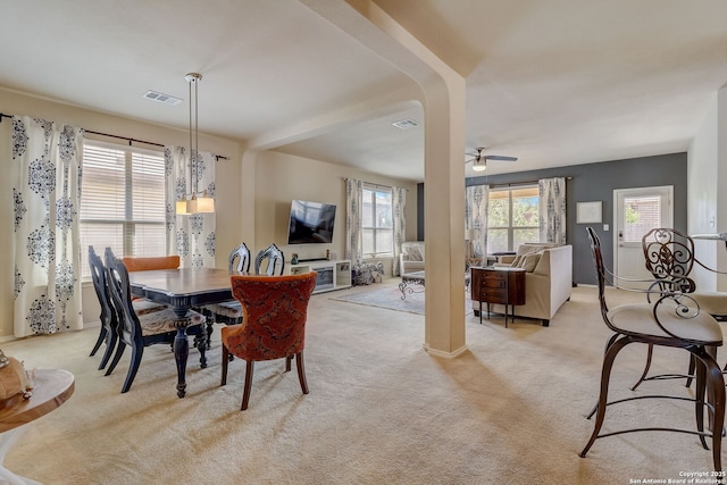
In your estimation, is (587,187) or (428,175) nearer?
(428,175)

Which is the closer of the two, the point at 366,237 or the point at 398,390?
the point at 398,390

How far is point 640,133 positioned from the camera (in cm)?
521

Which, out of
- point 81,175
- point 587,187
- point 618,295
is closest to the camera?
point 81,175

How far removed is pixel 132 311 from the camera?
2486mm

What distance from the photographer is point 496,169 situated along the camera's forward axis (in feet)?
25.9

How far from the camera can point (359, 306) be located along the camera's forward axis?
5445mm

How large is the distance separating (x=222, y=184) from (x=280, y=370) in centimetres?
354

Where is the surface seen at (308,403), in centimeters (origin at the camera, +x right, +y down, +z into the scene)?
(-36, 104, 231)

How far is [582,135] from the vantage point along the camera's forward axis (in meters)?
5.30

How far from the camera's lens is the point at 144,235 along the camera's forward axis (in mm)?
4695

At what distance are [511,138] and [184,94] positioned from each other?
14.5 feet

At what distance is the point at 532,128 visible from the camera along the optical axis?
4.96 metres

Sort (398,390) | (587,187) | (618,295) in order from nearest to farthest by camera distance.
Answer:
(398,390)
(618,295)
(587,187)

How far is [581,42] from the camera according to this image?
2.73m

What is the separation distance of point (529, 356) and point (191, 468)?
9.10ft

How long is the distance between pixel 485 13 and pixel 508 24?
0.80 feet

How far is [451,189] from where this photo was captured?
3.11m

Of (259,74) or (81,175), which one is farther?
(81,175)

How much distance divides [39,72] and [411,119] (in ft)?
12.4

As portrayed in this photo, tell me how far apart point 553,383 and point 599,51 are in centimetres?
262

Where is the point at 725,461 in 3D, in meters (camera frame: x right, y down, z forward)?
(1.69, 1.03, 1.67)

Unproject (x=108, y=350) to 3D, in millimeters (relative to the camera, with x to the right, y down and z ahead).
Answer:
(-2048, 867, 2877)
